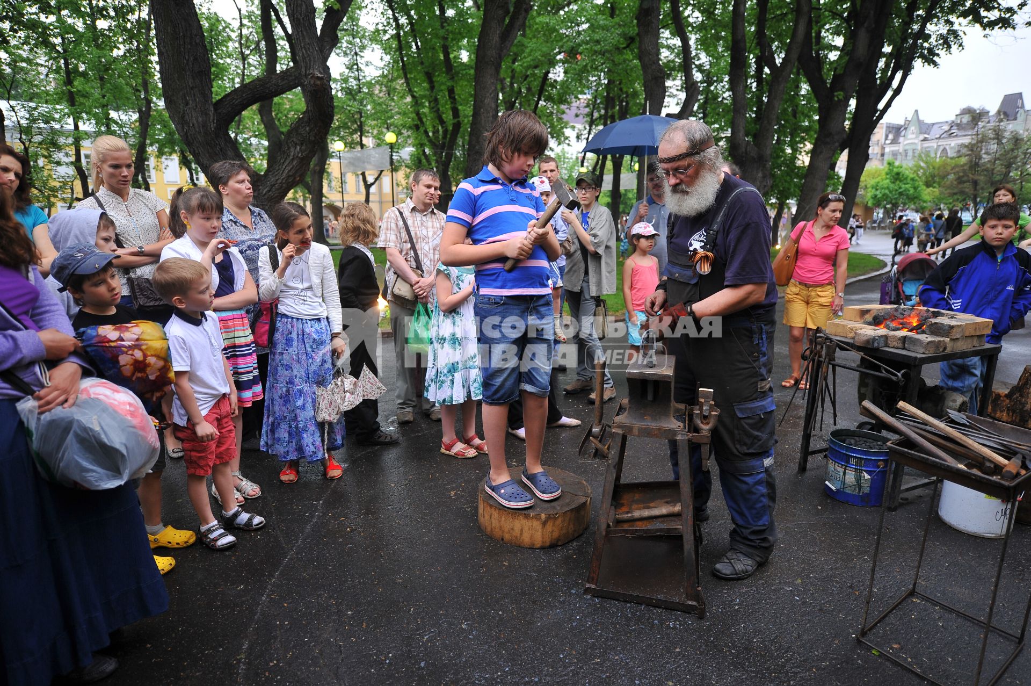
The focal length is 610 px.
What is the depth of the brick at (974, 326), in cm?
389.6
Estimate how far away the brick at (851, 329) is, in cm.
415.2
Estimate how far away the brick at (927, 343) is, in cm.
370.5
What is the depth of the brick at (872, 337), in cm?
388.5
